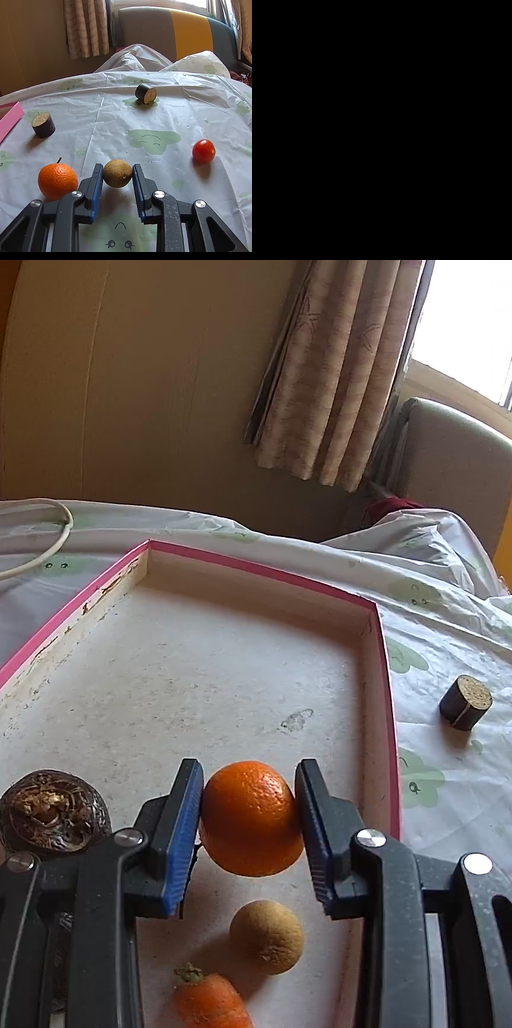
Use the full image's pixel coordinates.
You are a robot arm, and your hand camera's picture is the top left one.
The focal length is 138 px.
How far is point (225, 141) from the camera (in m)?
0.155
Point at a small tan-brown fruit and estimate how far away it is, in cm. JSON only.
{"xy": [117, 173], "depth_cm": 10.8}
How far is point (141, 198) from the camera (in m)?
0.076
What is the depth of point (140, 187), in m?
0.086
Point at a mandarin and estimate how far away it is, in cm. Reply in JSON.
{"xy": [57, 181], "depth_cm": 10.4}
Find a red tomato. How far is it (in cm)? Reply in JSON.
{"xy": [203, 151], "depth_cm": 12.7}
